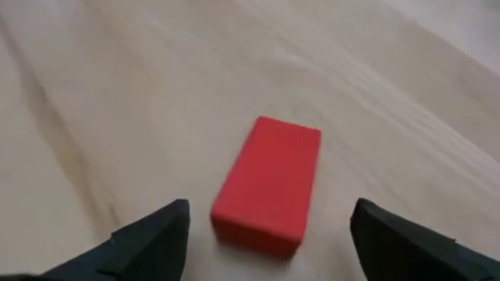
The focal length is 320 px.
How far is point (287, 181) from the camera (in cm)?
11.3
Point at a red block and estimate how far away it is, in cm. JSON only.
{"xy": [266, 183], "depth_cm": 11.2}
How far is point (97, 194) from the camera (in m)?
0.131
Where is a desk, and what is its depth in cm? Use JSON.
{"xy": [74, 93], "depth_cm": 15.9}
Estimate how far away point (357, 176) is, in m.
0.135
